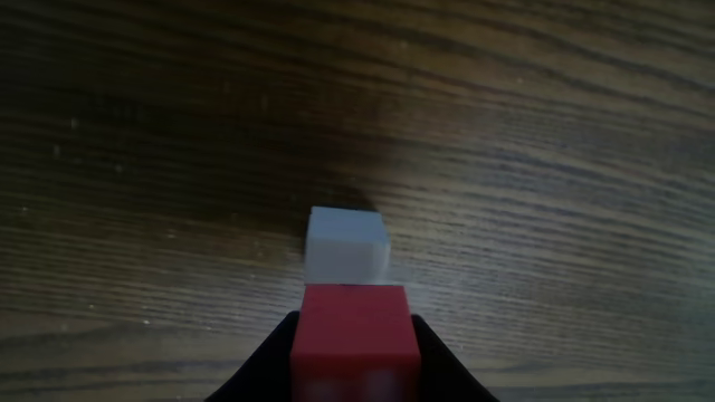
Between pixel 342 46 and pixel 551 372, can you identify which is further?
pixel 551 372

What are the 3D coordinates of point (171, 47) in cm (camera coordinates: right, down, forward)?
(-5.7, -4.9, 11.4)

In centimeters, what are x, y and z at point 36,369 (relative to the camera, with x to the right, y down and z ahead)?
(-13.2, 7.1, 15.2)

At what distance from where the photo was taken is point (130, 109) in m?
0.120

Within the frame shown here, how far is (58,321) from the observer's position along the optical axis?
0.474 ft

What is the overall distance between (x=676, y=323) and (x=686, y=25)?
0.125m

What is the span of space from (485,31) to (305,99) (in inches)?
2.48

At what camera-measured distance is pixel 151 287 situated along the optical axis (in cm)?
14.2

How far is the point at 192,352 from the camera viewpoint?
15.3 cm

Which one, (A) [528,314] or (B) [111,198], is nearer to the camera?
(B) [111,198]

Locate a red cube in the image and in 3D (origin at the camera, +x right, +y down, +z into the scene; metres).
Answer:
(355, 334), at (0.001, 0.030, 0.082)

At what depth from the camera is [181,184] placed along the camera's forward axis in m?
0.129

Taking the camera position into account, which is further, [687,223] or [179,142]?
[687,223]

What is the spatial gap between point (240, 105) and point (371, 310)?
79 mm

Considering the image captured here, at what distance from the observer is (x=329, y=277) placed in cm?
11.5

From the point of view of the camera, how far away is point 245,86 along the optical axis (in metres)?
0.119

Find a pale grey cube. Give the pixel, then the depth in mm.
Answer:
(348, 246), 112 mm

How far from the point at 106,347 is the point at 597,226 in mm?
206

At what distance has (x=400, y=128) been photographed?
126mm
